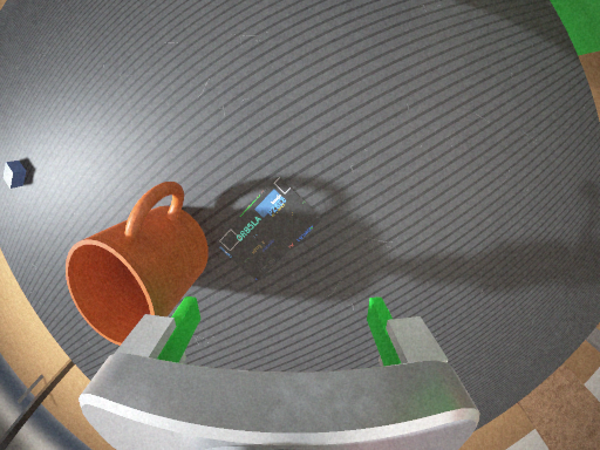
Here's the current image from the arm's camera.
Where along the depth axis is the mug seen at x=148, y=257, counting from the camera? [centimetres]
approximately 14.4 centimeters
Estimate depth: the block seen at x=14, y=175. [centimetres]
approximately 19.1 centimeters
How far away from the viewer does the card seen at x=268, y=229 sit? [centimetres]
approximately 22.8 centimeters
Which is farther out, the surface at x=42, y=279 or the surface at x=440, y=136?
the surface at x=42, y=279
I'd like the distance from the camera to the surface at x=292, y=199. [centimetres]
approximately 22.1 centimeters
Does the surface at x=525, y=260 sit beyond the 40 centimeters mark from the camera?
no
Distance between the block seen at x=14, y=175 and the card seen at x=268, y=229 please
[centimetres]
approximately 36.6 centimeters
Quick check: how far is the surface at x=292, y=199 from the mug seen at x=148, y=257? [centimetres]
approximately 12.5 centimeters
